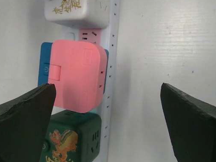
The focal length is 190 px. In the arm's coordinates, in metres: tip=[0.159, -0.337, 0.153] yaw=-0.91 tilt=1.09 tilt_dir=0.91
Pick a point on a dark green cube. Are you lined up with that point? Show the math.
Dark green cube: pixel (73, 140)
Going straight down, the gripper lands at: (142, 90)
Gap right in the picture ≈ -0.053 m
Gap up in the picture ≈ -0.052 m
Picture right, in the arm's axes = (cos(yaw), sin(yaw)) = (cos(-0.91), sin(-0.91)) = (0.614, -0.790)
Picture up, in the arm's axes = (-sin(yaw), cos(yaw)) = (0.790, 0.614)
Move = gap right × picture right + gap up × picture up = -0.053 × (0.614, -0.790) + (-0.052) × (0.790, 0.614) = (-0.074, 0.010) m
Target = tip + move = (0.159, -0.337) + (-0.074, 0.010) = (0.085, -0.327) m
Length of the move = √((-0.074)² + 0.010²) = 0.075 m
Lined up (within 0.02 m)? 0.075 ≥ 0.02, so no
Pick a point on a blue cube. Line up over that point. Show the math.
Blue cube: pixel (45, 65)
Going straight down, the gripper lands at: (142, 90)
Gap right in the picture ≈ -0.086 m
Gap up in the picture ≈ 0.026 m
Picture right, in the arm's axes = (cos(yaw), sin(yaw)) = (cos(-0.91), sin(-0.91)) = (0.614, -0.790)
Picture up, in the arm's axes = (-sin(yaw), cos(yaw)) = (0.790, 0.614)
Move = gap right × picture right + gap up × picture up = -0.086 × (0.614, -0.790) + 0.026 × (0.790, 0.614) = (-0.032, 0.084) m
Target = tip + move = (0.159, -0.337) + (-0.032, 0.084) = (0.127, -0.253) m
Length of the move = √((-0.032)² + 0.084²) = 0.090 m
Lined up before moving (within 0.02 m)? 0.090 ≥ 0.02, so no
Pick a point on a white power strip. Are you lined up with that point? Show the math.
White power strip: pixel (113, 46)
Going straight down, the gripper lands at: (142, 90)
Gap right in the picture ≈ -0.035 m
Gap up in the picture ≈ 0.060 m
Picture right, in the arm's axes = (cos(yaw), sin(yaw)) = (cos(-0.91), sin(-0.91)) = (0.614, -0.790)
Picture up, in the arm's axes = (-sin(yaw), cos(yaw)) = (0.790, 0.614)
Move = gap right × picture right + gap up × picture up = -0.035 × (0.614, -0.790) + 0.060 × (0.790, 0.614) = (0.026, 0.064) m
Target = tip + move = (0.159, -0.337) + (0.026, 0.064) = (0.185, -0.273) m
Length of the move = √(0.026² + 0.064²) = 0.069 m
Lined up (within 0.02 m)? 0.069 ≥ 0.02, so no
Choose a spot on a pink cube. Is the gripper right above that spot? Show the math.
Pink cube: pixel (77, 76)
Going straight down, the gripper lands at: (142, 90)
Gap right in the picture ≈ -0.033 m
Gap up in the picture ≈ 0.011 m
Picture right, in the arm's axes = (cos(yaw), sin(yaw)) = (cos(-0.91), sin(-0.91)) = (0.614, -0.790)
Picture up, in the arm's axes = (-sin(yaw), cos(yaw)) = (0.790, 0.614)
Move = gap right × picture right + gap up × picture up = -0.033 × (0.614, -0.790) + 0.011 × (0.790, 0.614) = (-0.012, 0.033) m
Target = tip + move = (0.159, -0.337) + (-0.012, 0.033) = (0.147, -0.304) m
Length of the move = √((-0.012)² + 0.033²) = 0.035 m
Lined up (within 0.02 m)? 0.035 ≥ 0.02, so no
